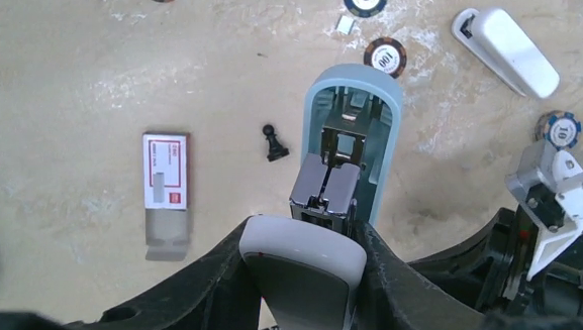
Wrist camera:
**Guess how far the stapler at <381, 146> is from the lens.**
approximately 16.6 cm

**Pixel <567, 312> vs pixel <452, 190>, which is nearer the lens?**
pixel <567, 312>

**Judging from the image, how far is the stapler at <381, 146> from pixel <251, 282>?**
approximately 7.6 cm

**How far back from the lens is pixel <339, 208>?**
approximately 10.4 cm

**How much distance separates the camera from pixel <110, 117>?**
approximately 39.6 cm

